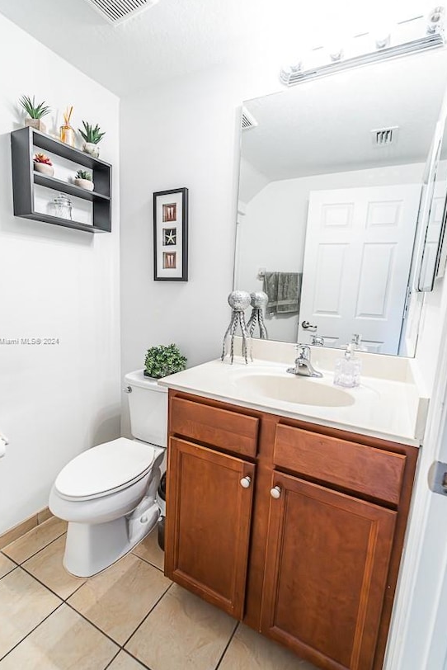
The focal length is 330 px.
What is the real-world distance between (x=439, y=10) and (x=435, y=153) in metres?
0.44

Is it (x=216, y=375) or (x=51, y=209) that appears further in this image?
(x=51, y=209)

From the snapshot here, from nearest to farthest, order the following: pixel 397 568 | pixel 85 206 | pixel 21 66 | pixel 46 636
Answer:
pixel 397 568, pixel 46 636, pixel 21 66, pixel 85 206

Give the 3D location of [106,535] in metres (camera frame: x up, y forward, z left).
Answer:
(-0.90, 1.43, 0.53)

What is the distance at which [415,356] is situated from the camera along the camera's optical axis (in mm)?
1212

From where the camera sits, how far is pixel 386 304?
1341 millimetres

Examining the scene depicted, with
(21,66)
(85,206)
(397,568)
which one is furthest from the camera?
(85,206)

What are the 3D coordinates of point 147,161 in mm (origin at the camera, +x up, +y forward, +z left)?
(942, 1781, 418)

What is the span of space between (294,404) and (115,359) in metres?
1.32

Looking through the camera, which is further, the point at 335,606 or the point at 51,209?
the point at 51,209

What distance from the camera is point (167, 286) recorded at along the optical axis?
1796 millimetres

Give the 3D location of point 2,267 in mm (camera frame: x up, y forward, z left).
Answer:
(290, 1390, 960)

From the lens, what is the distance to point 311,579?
0.96 m

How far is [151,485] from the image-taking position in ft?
4.91

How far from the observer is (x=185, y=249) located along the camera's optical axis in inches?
66.7

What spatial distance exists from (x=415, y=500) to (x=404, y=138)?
1.25m

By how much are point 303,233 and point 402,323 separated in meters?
0.56

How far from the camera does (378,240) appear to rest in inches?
52.2

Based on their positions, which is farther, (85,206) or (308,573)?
(85,206)

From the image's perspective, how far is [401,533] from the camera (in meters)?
0.83

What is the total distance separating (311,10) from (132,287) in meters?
1.43

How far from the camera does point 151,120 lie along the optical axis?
1.74 metres

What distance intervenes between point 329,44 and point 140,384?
162 centimetres
